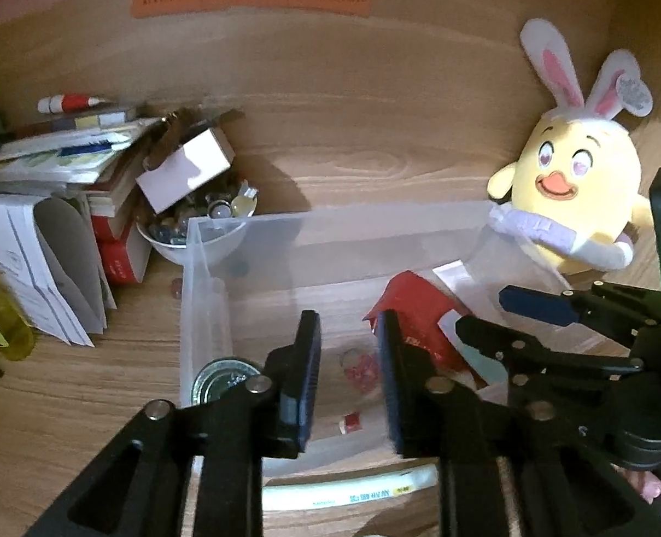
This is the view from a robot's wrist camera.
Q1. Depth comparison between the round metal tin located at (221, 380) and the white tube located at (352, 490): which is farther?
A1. The white tube.

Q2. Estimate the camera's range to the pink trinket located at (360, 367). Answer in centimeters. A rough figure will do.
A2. About 23 cm.

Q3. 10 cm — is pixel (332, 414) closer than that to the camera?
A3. No.

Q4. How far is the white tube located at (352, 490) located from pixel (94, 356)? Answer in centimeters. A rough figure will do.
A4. About 21 cm.

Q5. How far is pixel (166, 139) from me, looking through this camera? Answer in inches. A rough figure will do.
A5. About 8 in.

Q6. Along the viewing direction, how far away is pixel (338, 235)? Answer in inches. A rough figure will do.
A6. About 10 in.

